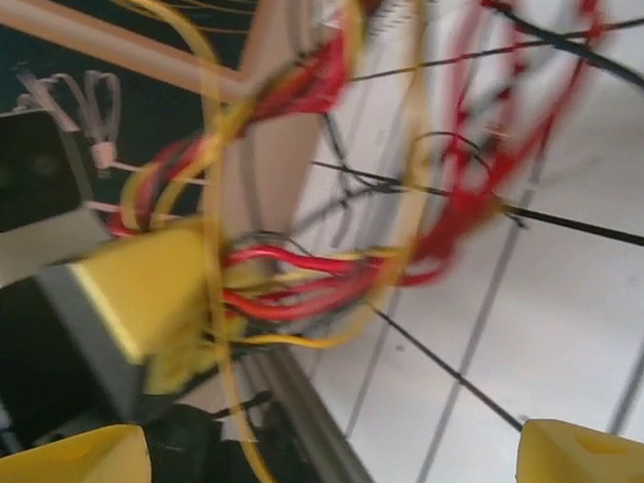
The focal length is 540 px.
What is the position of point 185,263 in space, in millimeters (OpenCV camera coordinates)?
(-38, 6, 151)

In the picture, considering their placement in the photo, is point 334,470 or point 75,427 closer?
point 75,427

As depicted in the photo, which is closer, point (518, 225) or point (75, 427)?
point (75, 427)

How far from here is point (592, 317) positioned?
235 mm

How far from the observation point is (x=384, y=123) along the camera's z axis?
0.499 m

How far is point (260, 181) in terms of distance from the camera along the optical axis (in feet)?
2.398

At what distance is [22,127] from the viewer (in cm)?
20.1

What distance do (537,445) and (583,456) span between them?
1.1cm

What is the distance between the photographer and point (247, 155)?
721 mm

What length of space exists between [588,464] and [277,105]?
107mm

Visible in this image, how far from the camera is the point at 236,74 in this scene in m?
0.702

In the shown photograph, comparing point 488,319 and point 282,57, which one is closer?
point 488,319

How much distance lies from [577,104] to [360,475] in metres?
0.275

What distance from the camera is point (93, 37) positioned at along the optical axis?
64.6cm

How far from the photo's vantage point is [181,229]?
154 millimetres

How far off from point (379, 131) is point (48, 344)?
37.8 cm

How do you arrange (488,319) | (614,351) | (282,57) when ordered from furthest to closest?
1. (282,57)
2. (488,319)
3. (614,351)

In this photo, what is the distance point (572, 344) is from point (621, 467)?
0.612ft

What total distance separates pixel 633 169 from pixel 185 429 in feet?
1.167

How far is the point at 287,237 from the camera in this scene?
69.5cm

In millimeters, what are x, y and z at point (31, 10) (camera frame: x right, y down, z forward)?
(-336, -268, 622)

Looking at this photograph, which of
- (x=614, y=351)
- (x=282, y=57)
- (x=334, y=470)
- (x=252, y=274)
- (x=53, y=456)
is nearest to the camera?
(x=53, y=456)

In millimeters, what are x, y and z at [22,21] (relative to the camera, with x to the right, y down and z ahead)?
(-347, -255, 621)
